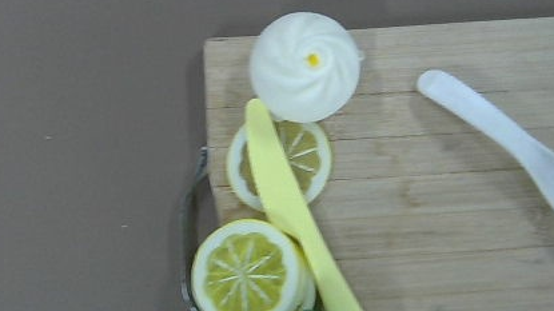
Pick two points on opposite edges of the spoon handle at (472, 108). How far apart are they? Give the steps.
Physical size ≈ 7.3 cm
Edges: (422, 73), (534, 153)
Size in pixels = √((534 - 422)² + (153 - 73)²) = 138 px
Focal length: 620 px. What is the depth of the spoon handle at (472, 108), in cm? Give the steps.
Distance from the camera = focal length × physical size / size in pixels = 620 × 7.3 / 138 = 32.8 cm
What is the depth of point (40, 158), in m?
0.364
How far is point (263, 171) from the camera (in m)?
0.342
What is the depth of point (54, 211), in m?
0.362
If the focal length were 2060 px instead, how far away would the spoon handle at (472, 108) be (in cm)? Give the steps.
Distance from the camera = focal length × physical size / size in pixels = 2060 × 7.3 / 138 = 109.0 cm
